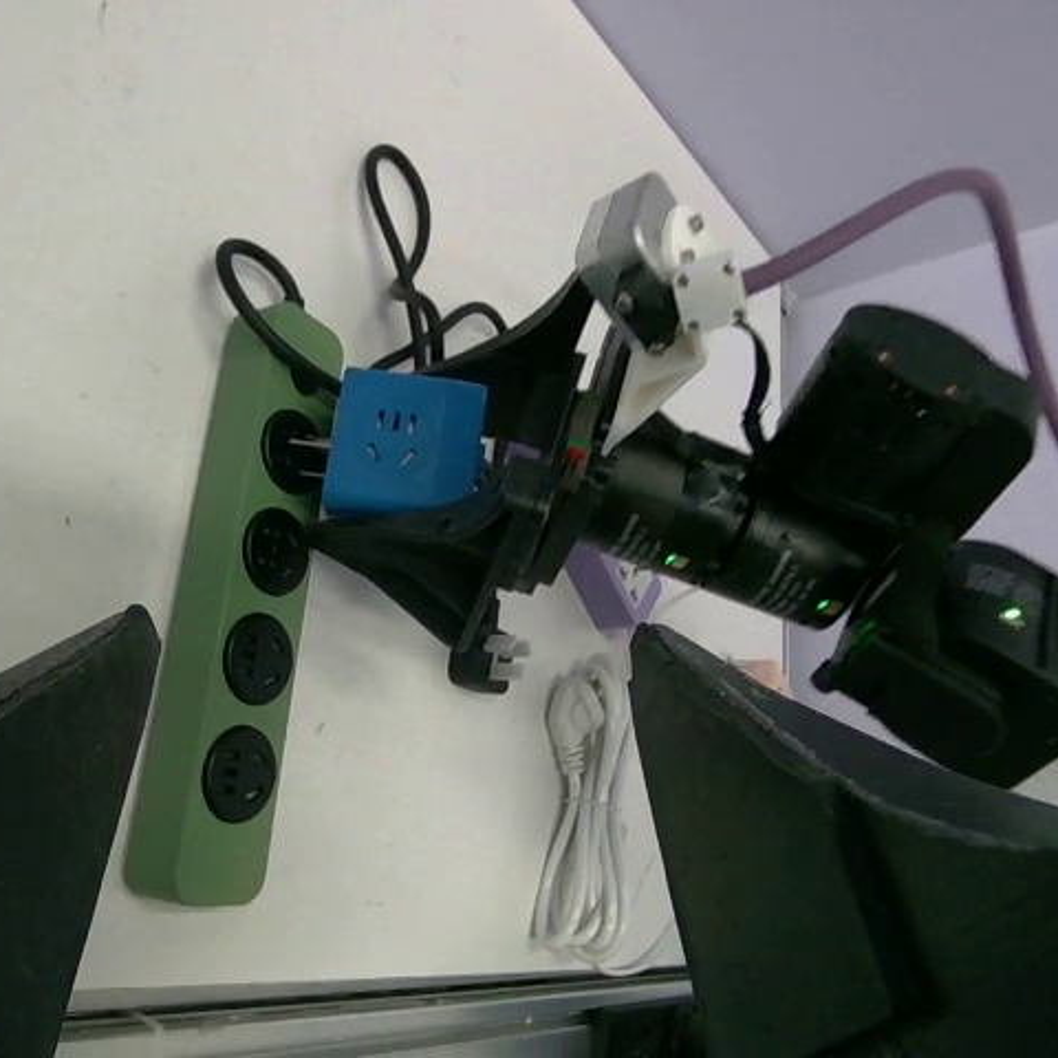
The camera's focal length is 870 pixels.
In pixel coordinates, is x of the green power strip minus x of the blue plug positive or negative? negative
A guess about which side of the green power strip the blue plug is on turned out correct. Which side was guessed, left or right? right
